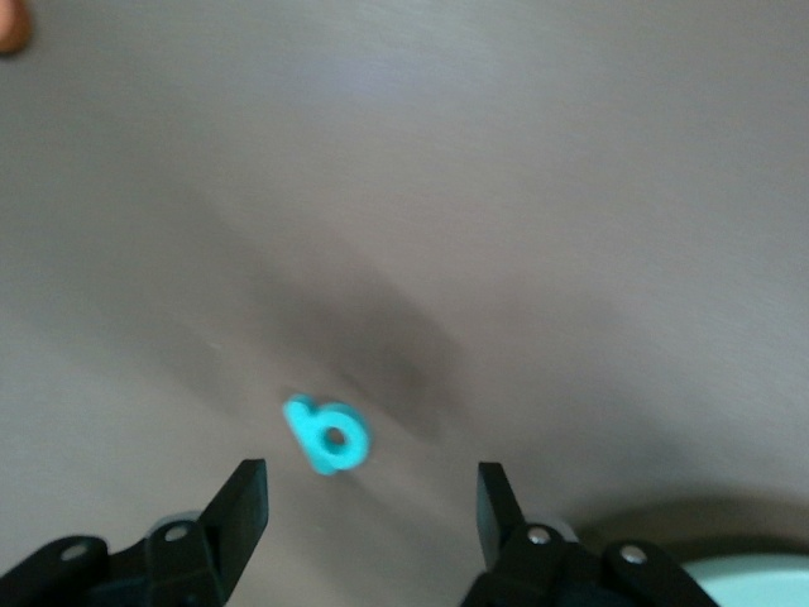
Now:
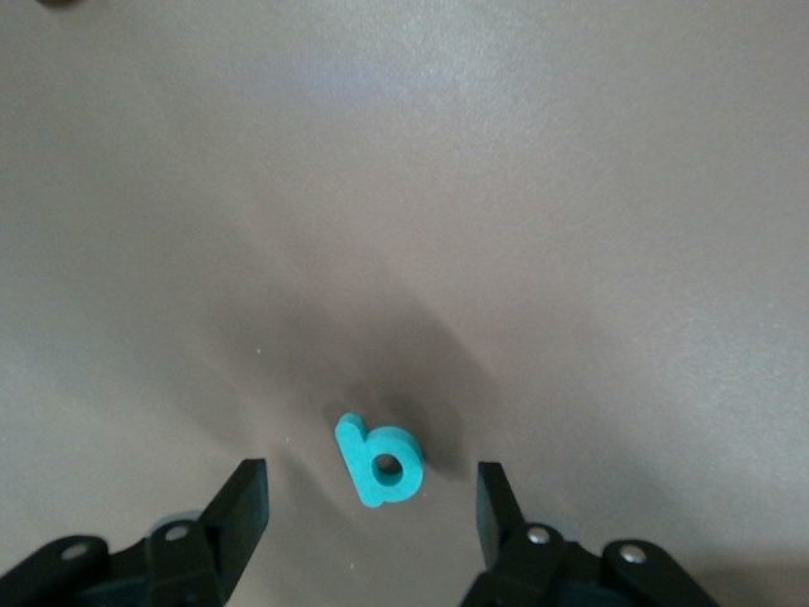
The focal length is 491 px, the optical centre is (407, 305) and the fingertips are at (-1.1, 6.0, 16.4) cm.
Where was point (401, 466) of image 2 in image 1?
[348, 437]
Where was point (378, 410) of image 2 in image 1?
[330, 388]
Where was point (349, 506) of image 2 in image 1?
[301, 473]
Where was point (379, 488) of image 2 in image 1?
[329, 457]
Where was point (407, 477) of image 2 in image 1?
[355, 446]
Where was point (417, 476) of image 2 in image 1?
[365, 445]
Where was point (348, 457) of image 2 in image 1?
[297, 431]
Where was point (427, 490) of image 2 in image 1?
[377, 457]
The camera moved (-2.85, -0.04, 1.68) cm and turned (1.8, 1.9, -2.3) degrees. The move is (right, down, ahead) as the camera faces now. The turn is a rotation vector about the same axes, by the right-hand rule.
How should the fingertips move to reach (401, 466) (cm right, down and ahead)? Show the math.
Match in image 1: (348, 437)
Lens distortion: small
With the camera's turn undone = (348, 437) rotated by (-1.8, -1.9, 2.3) degrees = (325, 452)
Disparity in x = 325 − 401 = -76 px
Pixels from centre = 325 − 407 = -82 px
Depth = (focal length × move right − pixels from centre × move ahead) / disparity = (491 × (-2.85) − (-82) × 1.68) / (-76) = (-1399.35 − (-137.76)) / (-76) = -1261.59 / (-76) = 16.6 cm
Right of the camera = (x − centre x) × depth / focal length = (401 − 407) × 16.6 / 491 = -0.2 cm
Down from the camera = (y − centre y) × depth / focal length = (466 − 305) × 16.6 / 491 = 5.4 cm
From the fingertips = (right, down, depth) − fingertips = (-0.2, 5.4, 16.6) − (-1.1, 6.0, 16.4) = (0.9, -0.6, 0.2) cm
Between the fingers? yes
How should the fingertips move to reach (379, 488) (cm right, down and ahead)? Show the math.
Match in image 1: (329, 457)
Lens distortion: small
With the camera's turn undone = (329, 457) rotated by (-1.8, -1.9, 2.3) degrees = (305, 471)
Disparity in x = 305 − 379 = -74 px
Pixels from centre = 305 − 407 = -102 px
Depth = (focal length × move right − pixels from centre × move ahead) / disparity = (491 × (-2.85) − (-102) × 1.68) / (-74) = (-1399.35 − (-171.36)) / (-74) = -1227.99 / (-74) = 16.6 cm
Right of the camera = (x − centre x) × depth / focal length = (379 − 407) × 16.6 / 491 = -0.9 cm
Down from the camera = (y − centre y) × depth / focal length = (488 − 305) × 16.6 / 491 = 6.2 cm
From the fingertips = (right, down, depth) − fingertips = (-0.9, 6.2, 16.6) − (-1.1, 6.0, 16.4) = (0.2, 0.2, 0.2) cm
Between the fingers? yes
